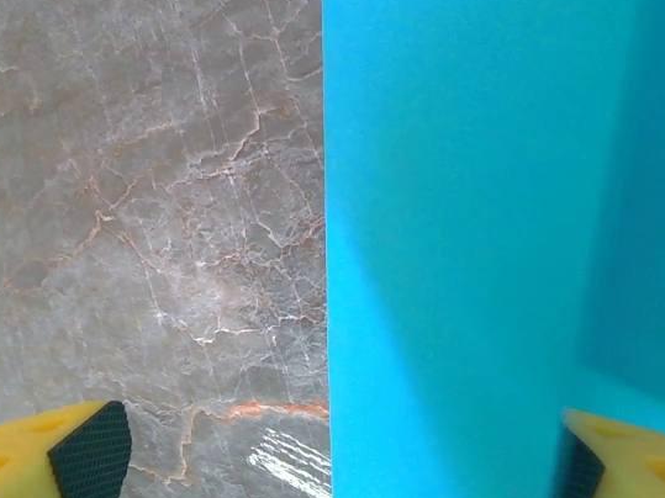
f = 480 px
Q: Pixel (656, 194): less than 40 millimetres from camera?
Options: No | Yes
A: No
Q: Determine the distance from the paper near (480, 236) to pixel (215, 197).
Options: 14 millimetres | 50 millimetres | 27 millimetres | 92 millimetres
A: 92 millimetres
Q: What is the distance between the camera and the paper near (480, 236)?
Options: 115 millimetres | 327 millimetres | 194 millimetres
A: 115 millimetres
